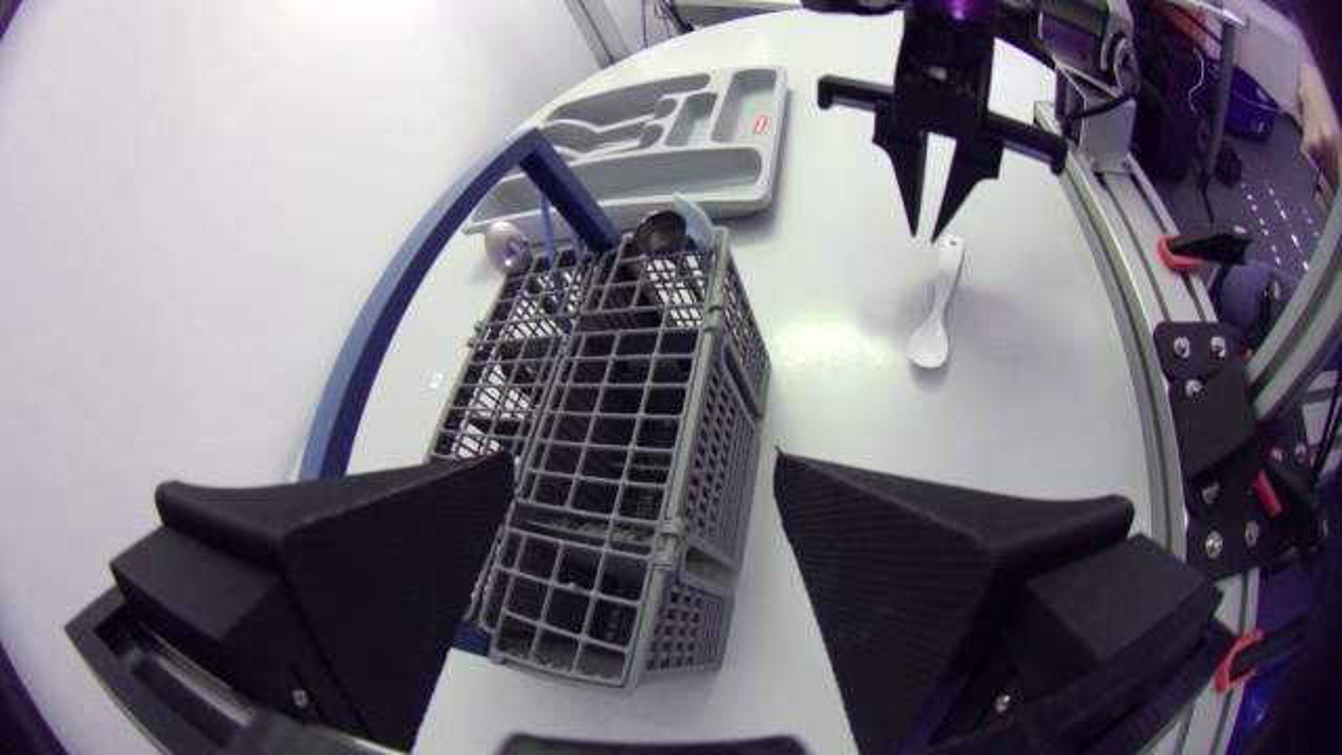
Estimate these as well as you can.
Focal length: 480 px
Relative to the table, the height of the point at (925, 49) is 0.17 meters.
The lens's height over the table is 0.27 meters.
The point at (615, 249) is 0.12 meters above the table.
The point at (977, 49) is 0.17 meters above the table.
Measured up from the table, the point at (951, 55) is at 0.17 meters.
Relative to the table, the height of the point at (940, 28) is 0.18 meters.
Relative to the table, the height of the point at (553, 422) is 0.12 meters.
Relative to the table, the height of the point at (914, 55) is 0.17 meters.
